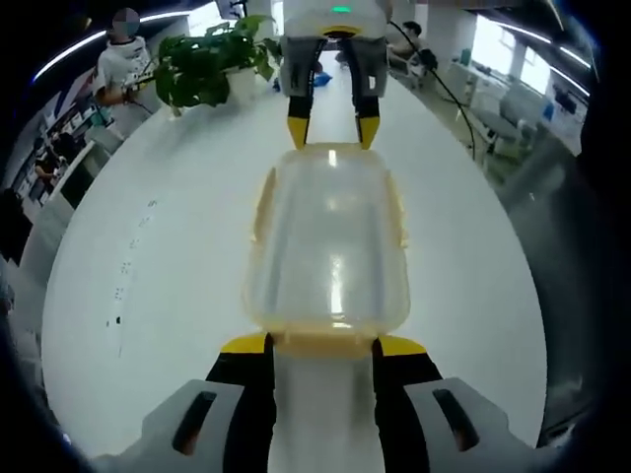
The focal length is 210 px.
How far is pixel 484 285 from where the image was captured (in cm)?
18.7

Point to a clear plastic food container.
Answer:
(330, 246)

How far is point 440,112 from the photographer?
84.08 inches

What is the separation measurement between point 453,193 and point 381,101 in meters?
0.35

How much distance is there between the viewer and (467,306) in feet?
0.58

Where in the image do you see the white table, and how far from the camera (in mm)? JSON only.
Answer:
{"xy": [168, 296], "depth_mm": 192}

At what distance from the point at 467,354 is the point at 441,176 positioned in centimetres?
25.8

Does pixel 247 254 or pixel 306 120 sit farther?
pixel 247 254

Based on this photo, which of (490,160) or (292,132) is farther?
(490,160)

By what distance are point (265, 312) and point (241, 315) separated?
0.115 feet

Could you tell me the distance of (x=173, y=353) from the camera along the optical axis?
155mm

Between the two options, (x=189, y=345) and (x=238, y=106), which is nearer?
(x=189, y=345)

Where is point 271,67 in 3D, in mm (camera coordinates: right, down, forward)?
(-159, -529, 484)

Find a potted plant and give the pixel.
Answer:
(207, 64)

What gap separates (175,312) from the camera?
181mm

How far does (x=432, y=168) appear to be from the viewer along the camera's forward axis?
0.30 metres

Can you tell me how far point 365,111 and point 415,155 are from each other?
0.607 ft

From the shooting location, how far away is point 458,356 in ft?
0.49

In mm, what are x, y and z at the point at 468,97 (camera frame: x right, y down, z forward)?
(2391, -2264, 2194)

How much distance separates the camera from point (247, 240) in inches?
9.11

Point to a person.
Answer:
(118,64)
